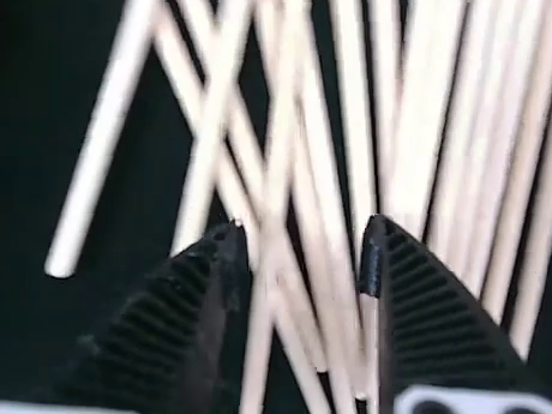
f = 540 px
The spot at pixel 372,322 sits 0.157 meters from the camera.
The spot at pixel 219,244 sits 0.123 meters from the camera.
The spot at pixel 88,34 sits 0.129 meters from the camera.
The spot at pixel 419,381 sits 0.087 meters from the camera.
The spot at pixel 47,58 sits 0.131 meters from the camera.
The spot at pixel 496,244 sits 0.152 meters from the camera.
